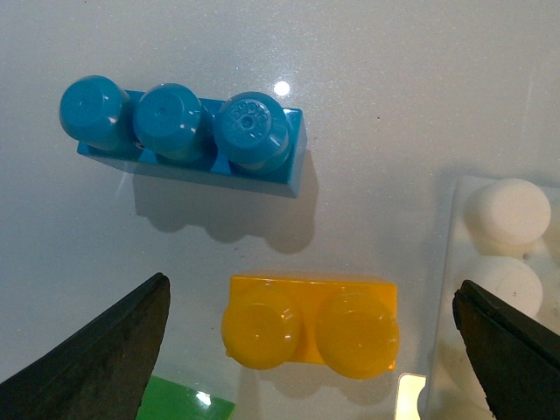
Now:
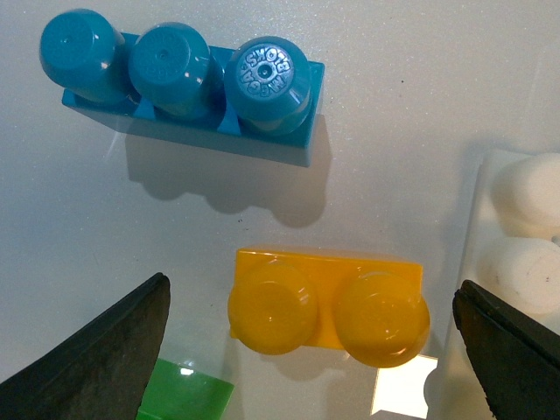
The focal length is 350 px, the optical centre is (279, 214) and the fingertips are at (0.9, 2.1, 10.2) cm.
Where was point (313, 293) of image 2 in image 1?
[297, 313]
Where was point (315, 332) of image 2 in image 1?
[300, 349]
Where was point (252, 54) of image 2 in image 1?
[235, 108]
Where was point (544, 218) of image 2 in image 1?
[508, 237]
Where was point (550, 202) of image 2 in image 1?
[512, 223]
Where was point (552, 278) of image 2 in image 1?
[519, 293]
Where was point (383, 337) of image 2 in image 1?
[357, 351]
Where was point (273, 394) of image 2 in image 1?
[271, 411]
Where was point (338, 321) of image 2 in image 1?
[318, 338]
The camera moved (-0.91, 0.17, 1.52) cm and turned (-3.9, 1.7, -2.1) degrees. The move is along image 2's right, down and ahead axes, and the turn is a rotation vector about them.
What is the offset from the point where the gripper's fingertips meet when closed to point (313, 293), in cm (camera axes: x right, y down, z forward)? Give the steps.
Same point in image 1: (297, 313)
Lens distortion: small
Corrected for the turn = (297, 313) rotated by (3.9, -1.7, 2.1) degrees = (283, 288)
Disparity in x = 283 - 313 = -30 px
Pixels from centre = 283 - 279 = 4 px
Depth = (focal length * move right - pixels from centre * move ahead) / disparity = (350 * (-0.91) - 4 * 1.52) / (-30) = (-318.5 - 6.08) / (-30) = -324.58 / (-30) = 10.8 cm
Right of the camera = (x - centre x) * depth / focal length = (313 - 279) * 10.8 / 350 = 1.0 cm
Down from the camera = (y - centre y) * depth / focal length = (293 - 214) * 10.8 / 350 = 2.4 cm
Offset = (right, down, depth) - fingertips = (1.0, 2.4, 10.8) - (0.9, 2.1, 10.2) = (0.1, 0.3, 0.6) cm
Is that point where the fingertips would close? yes
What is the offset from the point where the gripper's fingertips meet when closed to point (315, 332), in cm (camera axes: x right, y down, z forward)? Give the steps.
Same point in image 1: (300, 349)
Lens distortion: small
Corrected for the turn = (300, 349) rotated by (3.9, -1.7, 2.1) degrees = (285, 323)
Disparity in x = 285 - 315 = -30 px
Pixels from centre = 285 - 279 = 6 px
Depth = (focal length * move right - pixels from centre * move ahead) / disparity = (350 * (-0.91) - 6 * 1.52) / (-30) = (-318.5 - 9.12) / (-30) = -327.62 / (-30) = 10.9 cm
Right of the camera = (x - centre x) * depth / focal length = (315 - 279) * 10.9 / 350 = 1.1 cm
Down from the camera = (y - centre y) * depth / focal length = (332 - 214) * 10.9 / 350 = 3.7 cm
Offset = (right, down, depth) - fingertips = (1.1, 3.7, 10.9) - (0.9, 2.1, 10.2) = (0.2, 1.6, 0.7) cm
Is that point where the fingertips would close? maybe
